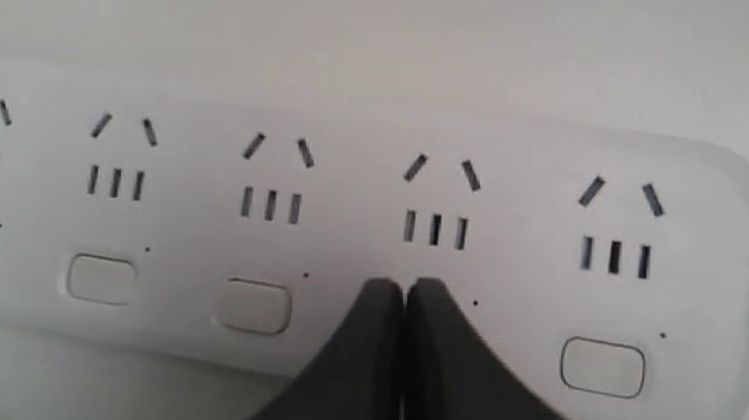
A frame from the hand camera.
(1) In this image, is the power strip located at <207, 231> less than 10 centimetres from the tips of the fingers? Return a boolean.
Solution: True
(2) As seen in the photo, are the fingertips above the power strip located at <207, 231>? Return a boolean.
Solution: False
